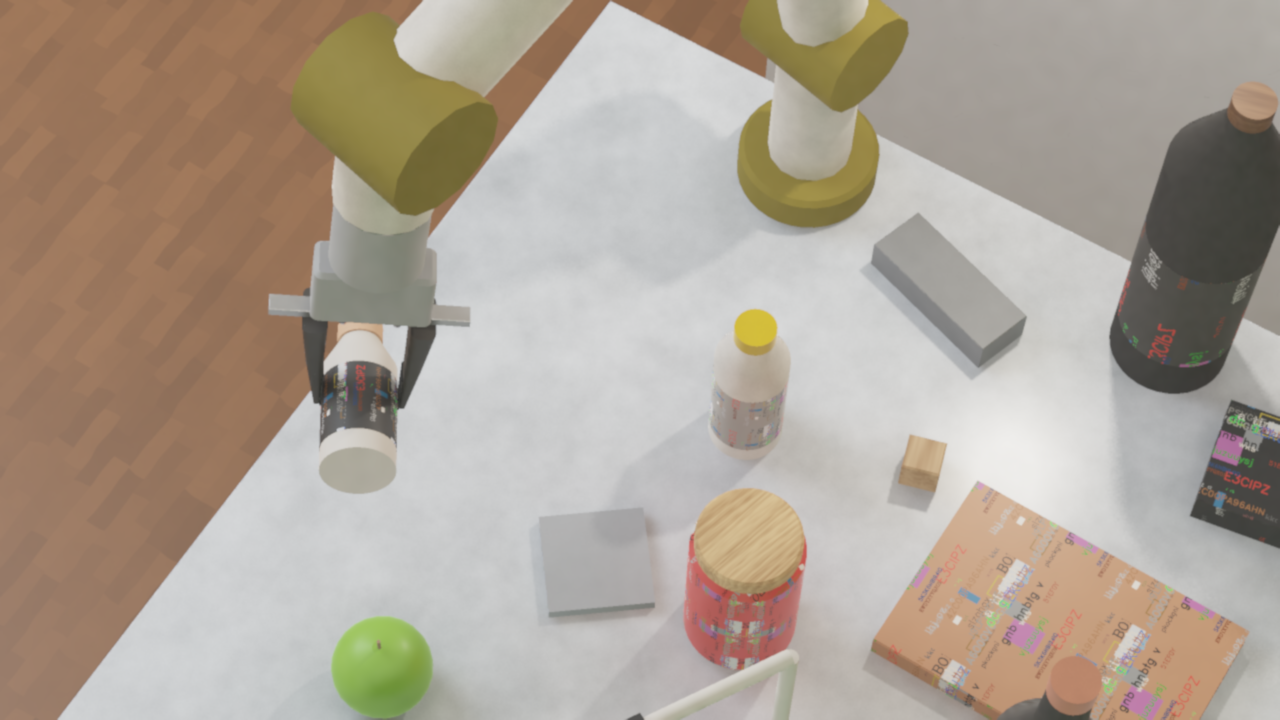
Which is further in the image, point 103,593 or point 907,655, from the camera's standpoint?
point 103,593

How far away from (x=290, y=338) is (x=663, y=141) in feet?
2.45

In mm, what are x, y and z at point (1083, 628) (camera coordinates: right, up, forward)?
(308, -187, 1964)

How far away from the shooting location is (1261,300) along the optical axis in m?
2.65

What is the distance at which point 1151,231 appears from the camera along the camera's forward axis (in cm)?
195.2

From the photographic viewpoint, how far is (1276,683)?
1967mm

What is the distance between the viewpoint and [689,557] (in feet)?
6.17

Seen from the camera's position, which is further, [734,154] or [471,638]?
[734,154]

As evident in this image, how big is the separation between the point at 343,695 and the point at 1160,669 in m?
0.56

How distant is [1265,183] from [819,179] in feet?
1.25

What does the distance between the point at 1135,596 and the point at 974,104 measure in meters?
0.80

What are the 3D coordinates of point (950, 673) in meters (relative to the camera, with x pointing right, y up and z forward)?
(0.214, -0.216, 1.945)

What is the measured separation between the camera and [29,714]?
8.570ft

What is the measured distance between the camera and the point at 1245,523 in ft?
6.59

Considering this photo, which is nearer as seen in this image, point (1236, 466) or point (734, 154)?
point (1236, 466)

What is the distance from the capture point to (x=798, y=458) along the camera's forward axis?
204.8cm

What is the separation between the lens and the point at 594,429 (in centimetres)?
205.6
